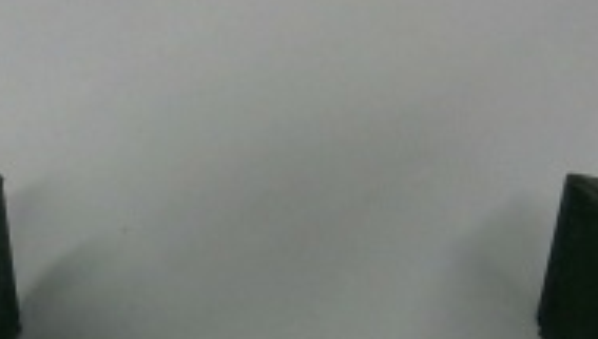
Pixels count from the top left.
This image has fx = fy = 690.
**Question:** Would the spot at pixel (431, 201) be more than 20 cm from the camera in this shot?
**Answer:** No.

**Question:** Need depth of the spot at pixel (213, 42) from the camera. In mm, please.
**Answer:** From where the picture was taken, the spot at pixel (213, 42) is about 127 mm away.

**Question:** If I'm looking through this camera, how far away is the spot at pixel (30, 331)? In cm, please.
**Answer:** Looking through the camera, the spot at pixel (30, 331) is about 9.7 cm away.

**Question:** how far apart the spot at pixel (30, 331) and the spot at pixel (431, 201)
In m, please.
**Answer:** The 3D distance between the spot at pixel (30, 331) and the spot at pixel (431, 201) comes to 0.066 m.

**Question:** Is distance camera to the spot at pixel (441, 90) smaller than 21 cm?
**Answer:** Yes.

